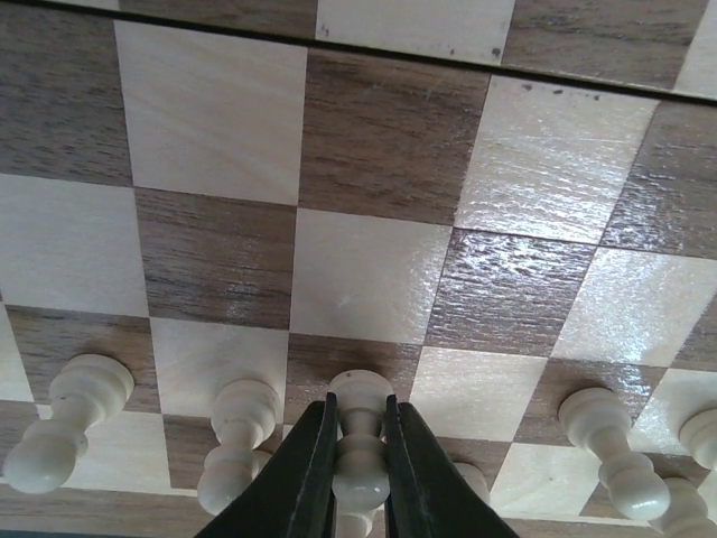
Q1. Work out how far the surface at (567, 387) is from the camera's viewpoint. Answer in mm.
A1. 108

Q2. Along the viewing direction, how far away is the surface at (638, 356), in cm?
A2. 10.4

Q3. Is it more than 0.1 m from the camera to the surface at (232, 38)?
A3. no

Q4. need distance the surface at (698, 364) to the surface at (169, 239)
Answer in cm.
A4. 12.4

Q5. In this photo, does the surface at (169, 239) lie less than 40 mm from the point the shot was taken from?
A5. no

